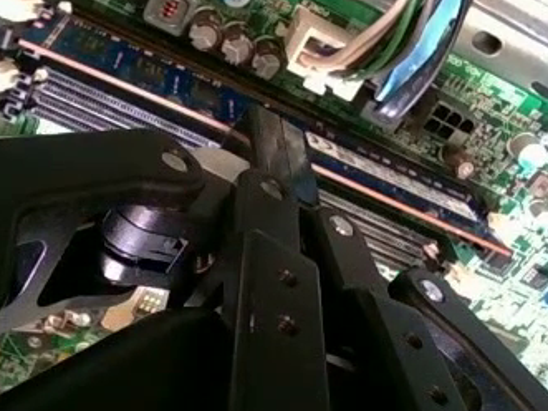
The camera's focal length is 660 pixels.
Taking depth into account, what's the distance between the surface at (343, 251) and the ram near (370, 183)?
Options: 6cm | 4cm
6cm
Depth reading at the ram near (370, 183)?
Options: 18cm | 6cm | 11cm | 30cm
18cm
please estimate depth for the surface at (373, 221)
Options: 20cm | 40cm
20cm
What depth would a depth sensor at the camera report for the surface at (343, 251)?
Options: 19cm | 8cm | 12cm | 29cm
12cm
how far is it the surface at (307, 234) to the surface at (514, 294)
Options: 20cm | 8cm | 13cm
13cm
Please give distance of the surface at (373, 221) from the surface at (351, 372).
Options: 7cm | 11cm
11cm
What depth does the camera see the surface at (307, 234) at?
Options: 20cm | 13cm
13cm
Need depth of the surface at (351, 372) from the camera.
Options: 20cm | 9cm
9cm
